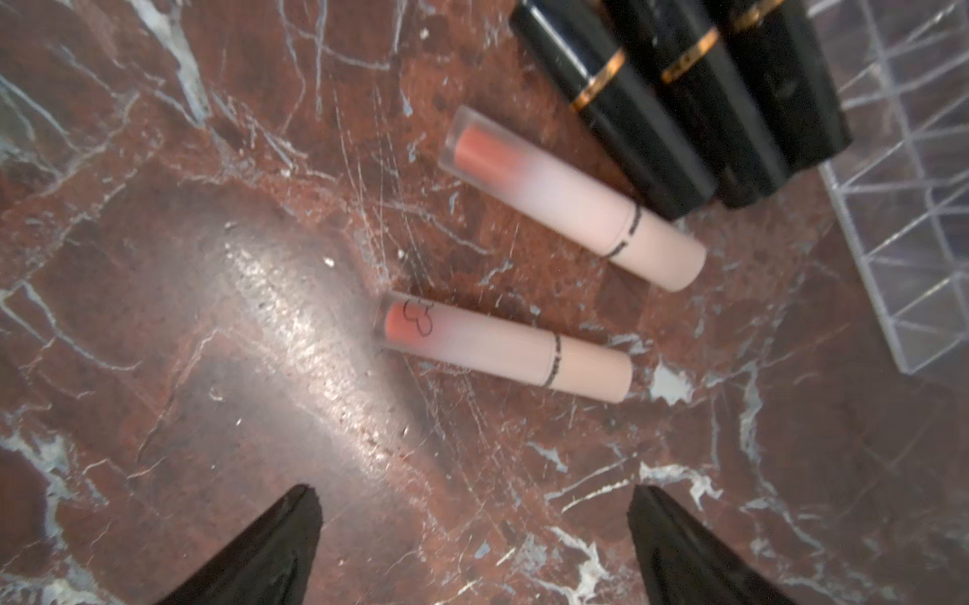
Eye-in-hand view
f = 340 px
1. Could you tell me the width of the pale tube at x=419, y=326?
About 18 mm, judging by the image.
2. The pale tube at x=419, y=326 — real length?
About 91 mm, I think.
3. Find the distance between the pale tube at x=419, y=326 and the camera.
Estimated at 113 mm.
